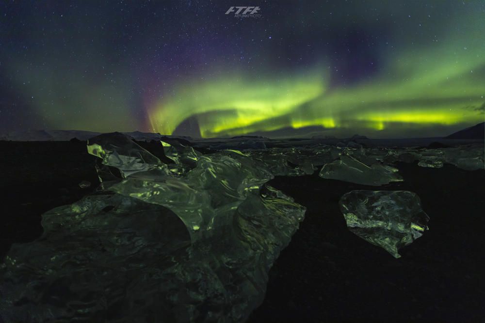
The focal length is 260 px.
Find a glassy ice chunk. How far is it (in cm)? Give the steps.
Location: (384, 217)
Endpoints: (340, 207), (427, 228)
Size in pixels = sqrt((427 - 340)^2 + (228 - 207)^2) = 89 px
Actual size ≈ 60.0 cm
Distance = focal length * actual size / size in pixels = 260 * 60.0 / 89 = 175.3 cm
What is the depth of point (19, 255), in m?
1.179
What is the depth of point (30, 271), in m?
1.133
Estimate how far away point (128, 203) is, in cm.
165.6
